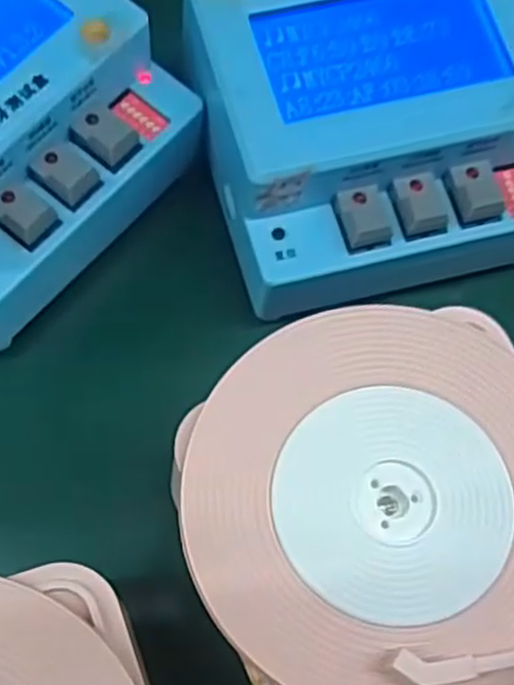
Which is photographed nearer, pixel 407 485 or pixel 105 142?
pixel 407 485

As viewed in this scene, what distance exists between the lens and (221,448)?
177mm

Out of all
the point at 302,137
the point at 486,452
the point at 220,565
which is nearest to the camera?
the point at 220,565

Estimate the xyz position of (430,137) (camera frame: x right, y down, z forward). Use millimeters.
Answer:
(49, -56, 231)

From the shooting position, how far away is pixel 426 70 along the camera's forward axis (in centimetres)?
24.1

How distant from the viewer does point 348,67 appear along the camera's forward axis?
0.24 metres

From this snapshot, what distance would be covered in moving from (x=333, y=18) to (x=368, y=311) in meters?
0.10

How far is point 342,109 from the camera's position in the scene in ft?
0.77

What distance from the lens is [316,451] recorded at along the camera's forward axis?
18.1 centimetres

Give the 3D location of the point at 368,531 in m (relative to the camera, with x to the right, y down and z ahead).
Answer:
(0.027, 0.046, 0.175)

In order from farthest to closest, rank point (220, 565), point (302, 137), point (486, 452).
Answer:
point (302, 137), point (486, 452), point (220, 565)

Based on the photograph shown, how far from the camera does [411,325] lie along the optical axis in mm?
197

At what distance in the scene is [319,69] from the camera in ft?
0.78

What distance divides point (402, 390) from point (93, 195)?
0.11 m

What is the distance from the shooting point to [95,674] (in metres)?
0.15

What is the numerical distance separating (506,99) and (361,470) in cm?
12.2

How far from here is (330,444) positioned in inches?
7.18

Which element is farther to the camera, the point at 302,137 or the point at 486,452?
the point at 302,137

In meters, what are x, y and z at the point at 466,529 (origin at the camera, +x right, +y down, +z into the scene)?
(0.051, 0.046, 0.177)

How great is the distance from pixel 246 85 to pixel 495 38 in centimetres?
7.7

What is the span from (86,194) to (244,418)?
8.9cm

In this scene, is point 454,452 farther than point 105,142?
No
